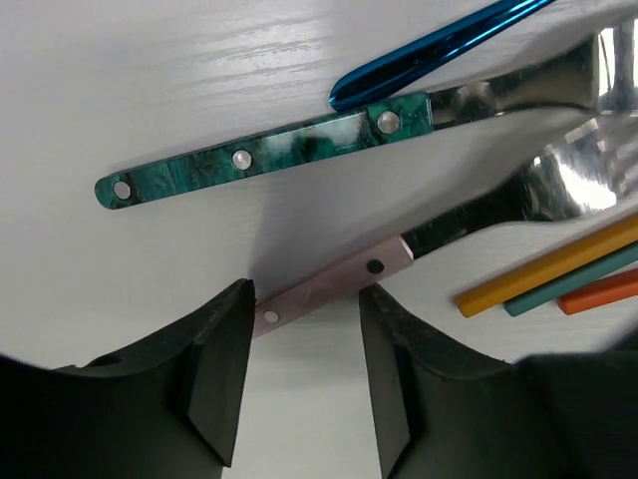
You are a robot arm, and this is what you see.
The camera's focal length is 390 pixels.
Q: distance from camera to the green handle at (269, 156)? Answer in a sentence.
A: In camera coordinates, the green handle at (269, 156) has a depth of 12.0 centimeters.
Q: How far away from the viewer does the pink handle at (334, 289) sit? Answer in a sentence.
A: From the lens, the pink handle at (334, 289) is about 14.2 centimeters away.
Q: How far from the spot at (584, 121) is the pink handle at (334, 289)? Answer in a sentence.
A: The real-world distance between the pink handle at (334, 289) and the spot at (584, 121) is approximately 9.4 centimeters.
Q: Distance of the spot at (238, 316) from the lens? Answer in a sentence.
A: Measured from the camera, the spot at (238, 316) is 12.0 centimeters away.
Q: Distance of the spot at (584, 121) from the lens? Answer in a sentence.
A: The spot at (584, 121) is at a depth of 11.2 centimeters.
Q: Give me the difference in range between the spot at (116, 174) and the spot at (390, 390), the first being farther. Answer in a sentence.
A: The distance from the camera to the spot at (116, 174) minus the distance to the spot at (390, 390) comes out to 4.1 centimeters.
